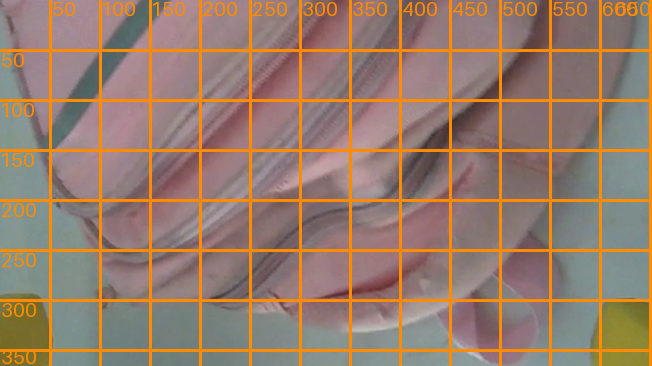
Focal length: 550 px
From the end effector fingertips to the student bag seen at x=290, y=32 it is 118 mm.
